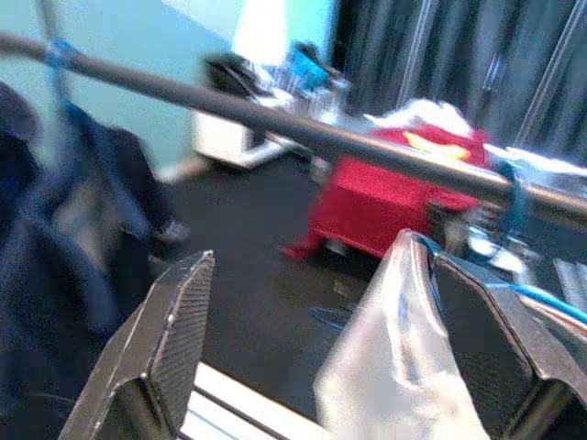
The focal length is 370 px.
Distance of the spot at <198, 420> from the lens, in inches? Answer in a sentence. The depth of the spot at <198, 420> is 35.9 inches.
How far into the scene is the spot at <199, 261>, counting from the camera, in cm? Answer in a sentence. The z-distance from the camera to the spot at <199, 261> is 10.2 centimetres.
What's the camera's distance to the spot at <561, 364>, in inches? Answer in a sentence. The camera is separated from the spot at <561, 364> by 2.7 inches.
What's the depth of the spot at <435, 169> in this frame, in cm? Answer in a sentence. Relative to the camera, the spot at <435, 169> sits at a depth of 21.2 centimetres.
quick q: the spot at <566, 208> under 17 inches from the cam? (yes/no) Yes
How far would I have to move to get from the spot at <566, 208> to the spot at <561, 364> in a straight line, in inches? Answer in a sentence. A straight line from the spot at <566, 208> to the spot at <561, 364> would be 5.4 inches long.
